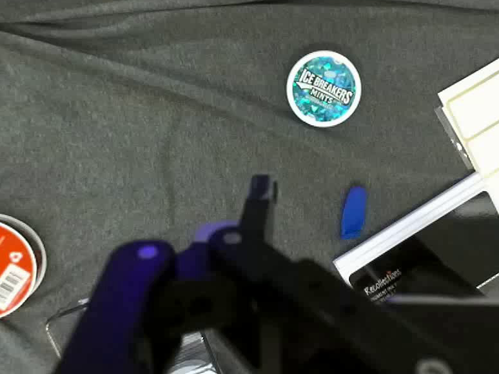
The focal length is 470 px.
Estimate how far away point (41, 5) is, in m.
0.433
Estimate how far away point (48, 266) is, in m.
0.473
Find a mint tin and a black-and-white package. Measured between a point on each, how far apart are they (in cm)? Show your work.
Mint tin: pixel (323, 89), depth ≈ 47.7 cm
Black-and-white package: pixel (442, 244), depth ≈ 52.6 cm
Difference across the image ≈ 21.3 cm
Depth difference = 52.6 − 47.7 = 4.9 cm
Distance = √(difference across the image² + depth difference²) = √(21.3² + 4.9²) = 21.9 cm
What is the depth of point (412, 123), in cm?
51.3
